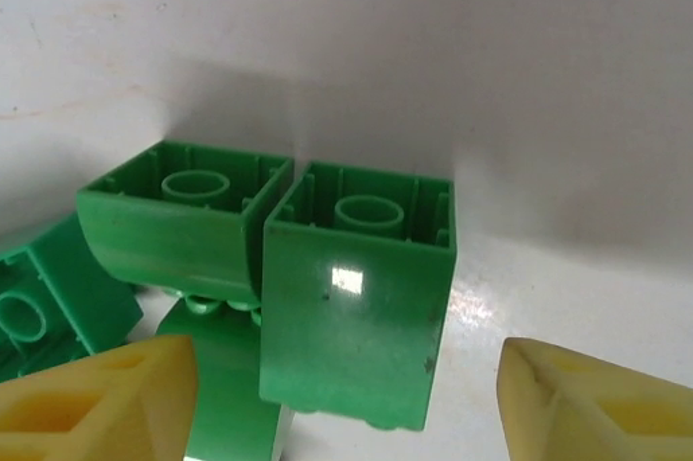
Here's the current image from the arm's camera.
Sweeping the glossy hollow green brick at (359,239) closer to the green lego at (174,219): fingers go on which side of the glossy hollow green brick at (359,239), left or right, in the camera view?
Right
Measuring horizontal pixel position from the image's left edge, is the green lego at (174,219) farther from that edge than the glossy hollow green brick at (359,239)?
No
